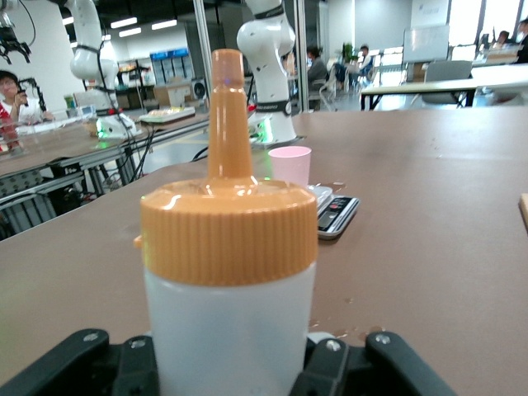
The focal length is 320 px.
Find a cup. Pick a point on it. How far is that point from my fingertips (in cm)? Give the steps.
Where the fingertips would meet: at (245, 315), depth ≈ 16.4 cm
Cup: at (290, 161), depth ≈ 54.4 cm
Ahead = object depth − fingertip depth = 54.4 − 16.4 = 38.0 cm
Right of the fingertips ≈ 5.3 cm
Down from the fingertips ≈ -12.5 cm
Straight-line distance = √(ahead² + right² + down²) = √(38.0² + 5.3² + (-12.5)²) = 40.4 cm
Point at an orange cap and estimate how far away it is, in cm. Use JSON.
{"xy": [228, 228], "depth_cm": 8.0}
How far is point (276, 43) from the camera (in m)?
1.009
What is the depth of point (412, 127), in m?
1.194
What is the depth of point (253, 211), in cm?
8.1
